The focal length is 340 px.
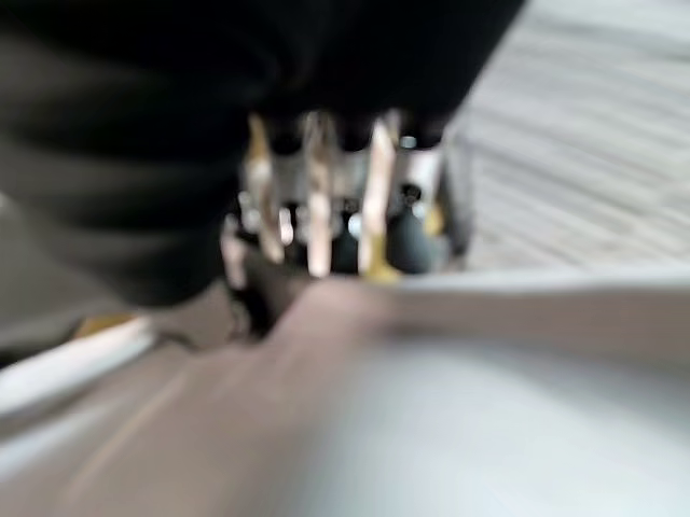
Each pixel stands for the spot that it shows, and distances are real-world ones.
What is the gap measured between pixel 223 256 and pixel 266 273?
28mm

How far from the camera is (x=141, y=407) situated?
11.1 centimetres

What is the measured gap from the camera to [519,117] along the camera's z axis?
707 mm

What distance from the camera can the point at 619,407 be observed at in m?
0.089

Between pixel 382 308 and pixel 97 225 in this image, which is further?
pixel 382 308

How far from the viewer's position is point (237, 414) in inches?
4.13

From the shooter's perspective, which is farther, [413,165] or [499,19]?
[413,165]

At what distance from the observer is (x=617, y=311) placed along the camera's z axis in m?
0.097

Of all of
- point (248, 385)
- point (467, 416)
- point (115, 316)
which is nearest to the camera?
point (467, 416)

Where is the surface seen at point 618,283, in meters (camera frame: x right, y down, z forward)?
(0.083, 0.002, 0.099)

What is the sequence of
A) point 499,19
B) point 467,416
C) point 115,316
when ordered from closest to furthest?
point 499,19 < point 467,416 < point 115,316

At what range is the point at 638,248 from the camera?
55.1cm

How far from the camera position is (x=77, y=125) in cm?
5.4

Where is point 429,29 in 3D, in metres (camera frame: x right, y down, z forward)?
(0.019, -0.047, 0.065)

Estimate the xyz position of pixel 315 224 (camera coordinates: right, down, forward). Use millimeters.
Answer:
(-6, -18, 122)

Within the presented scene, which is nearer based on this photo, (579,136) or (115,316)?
(115,316)

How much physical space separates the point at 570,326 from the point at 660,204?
66.5 centimetres

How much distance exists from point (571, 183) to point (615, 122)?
13.5 centimetres

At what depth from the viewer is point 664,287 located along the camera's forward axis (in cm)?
9.6

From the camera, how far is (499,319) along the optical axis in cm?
10.6

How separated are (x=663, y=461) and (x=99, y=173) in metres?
0.137

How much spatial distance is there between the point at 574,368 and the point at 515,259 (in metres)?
0.603

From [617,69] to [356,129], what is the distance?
840mm
